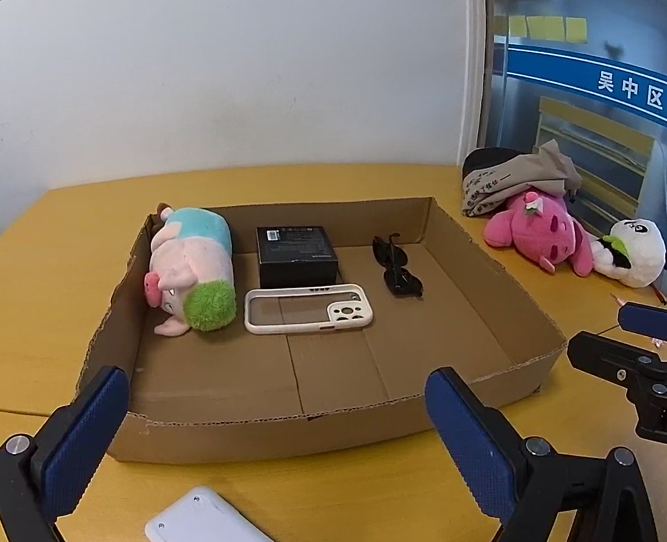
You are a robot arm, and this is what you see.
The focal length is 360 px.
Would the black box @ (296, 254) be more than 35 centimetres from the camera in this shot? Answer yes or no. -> yes
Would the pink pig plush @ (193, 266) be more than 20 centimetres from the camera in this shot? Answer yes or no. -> yes
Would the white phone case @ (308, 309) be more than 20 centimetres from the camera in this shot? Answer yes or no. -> yes
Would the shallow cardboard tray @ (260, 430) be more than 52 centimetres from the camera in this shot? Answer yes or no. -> no
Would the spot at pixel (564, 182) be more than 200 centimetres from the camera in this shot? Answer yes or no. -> no
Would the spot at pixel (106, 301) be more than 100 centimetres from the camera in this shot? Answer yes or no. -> no
